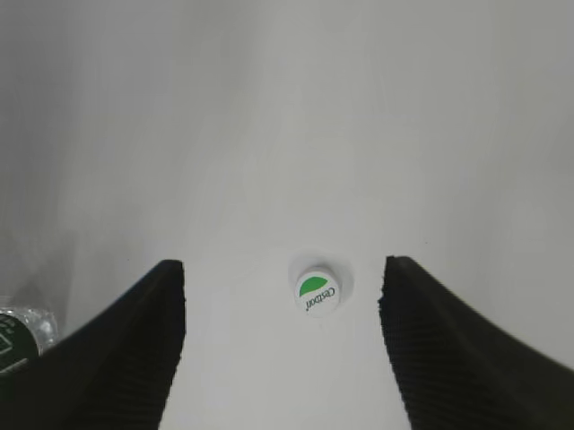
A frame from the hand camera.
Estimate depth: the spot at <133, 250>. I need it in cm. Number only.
31.7
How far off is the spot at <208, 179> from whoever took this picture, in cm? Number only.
31.0
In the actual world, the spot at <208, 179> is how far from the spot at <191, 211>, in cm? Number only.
2.6
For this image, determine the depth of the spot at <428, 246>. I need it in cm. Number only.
29.4
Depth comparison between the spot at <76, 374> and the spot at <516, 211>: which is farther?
spot at <516, 211>
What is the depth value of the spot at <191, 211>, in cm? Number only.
31.2
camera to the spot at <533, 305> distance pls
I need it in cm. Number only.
28.6
